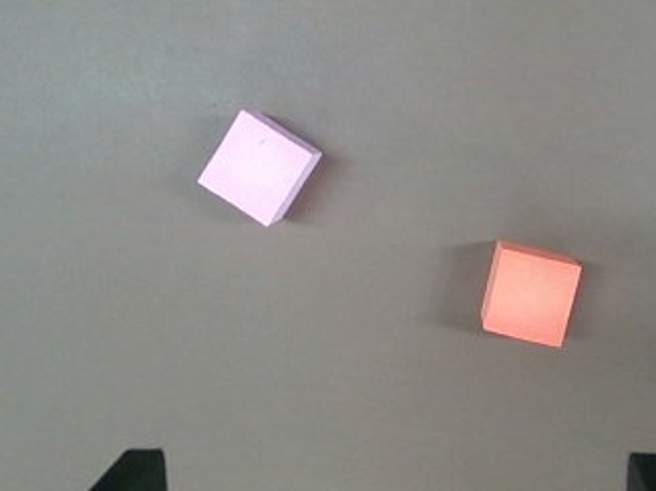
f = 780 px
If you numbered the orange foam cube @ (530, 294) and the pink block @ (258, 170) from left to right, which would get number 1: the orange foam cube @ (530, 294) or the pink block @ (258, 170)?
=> The pink block.
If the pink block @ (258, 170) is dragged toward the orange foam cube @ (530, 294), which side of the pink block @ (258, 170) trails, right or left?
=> Left.
